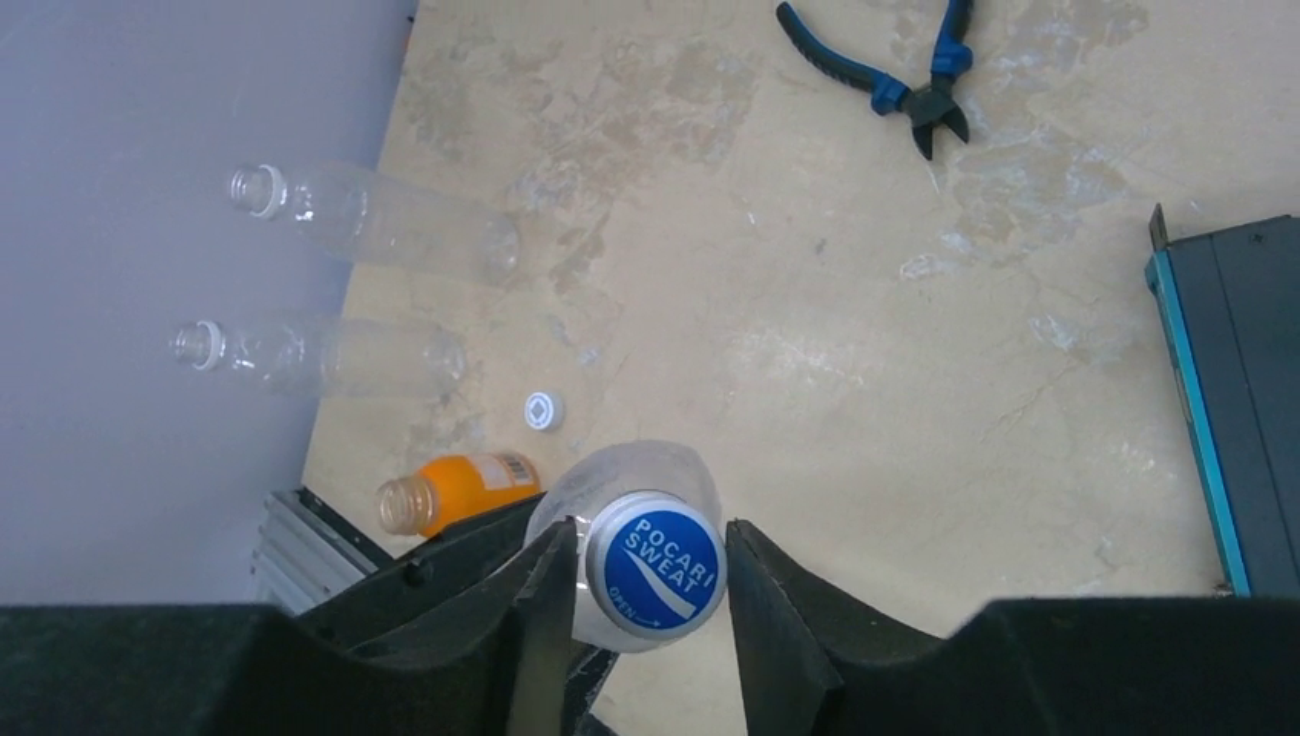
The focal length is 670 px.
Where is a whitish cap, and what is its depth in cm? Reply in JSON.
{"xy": [544, 408], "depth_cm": 51.8}
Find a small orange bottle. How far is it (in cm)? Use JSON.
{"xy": [462, 488], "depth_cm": 46.9}
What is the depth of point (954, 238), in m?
0.38
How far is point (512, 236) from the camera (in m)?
0.55
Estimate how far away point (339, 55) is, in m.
0.63
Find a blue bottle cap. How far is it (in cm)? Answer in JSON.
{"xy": [656, 572], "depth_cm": 13.6}
